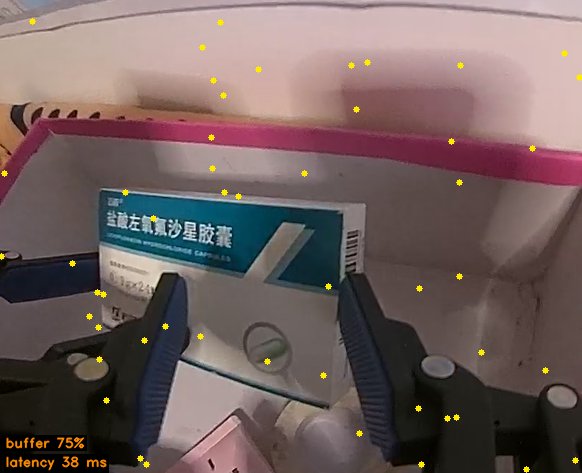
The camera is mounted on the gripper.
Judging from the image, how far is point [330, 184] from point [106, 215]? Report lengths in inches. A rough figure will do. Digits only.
4
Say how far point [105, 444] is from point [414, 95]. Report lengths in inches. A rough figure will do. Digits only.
8
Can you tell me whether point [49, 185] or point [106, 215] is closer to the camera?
point [106, 215]
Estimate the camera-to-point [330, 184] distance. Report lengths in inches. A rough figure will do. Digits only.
7
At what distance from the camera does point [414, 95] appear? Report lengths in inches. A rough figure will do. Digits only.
8
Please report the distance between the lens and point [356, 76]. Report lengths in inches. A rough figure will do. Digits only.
8
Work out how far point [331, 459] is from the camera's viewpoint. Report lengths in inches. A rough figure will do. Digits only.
8
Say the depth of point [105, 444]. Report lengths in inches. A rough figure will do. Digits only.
3
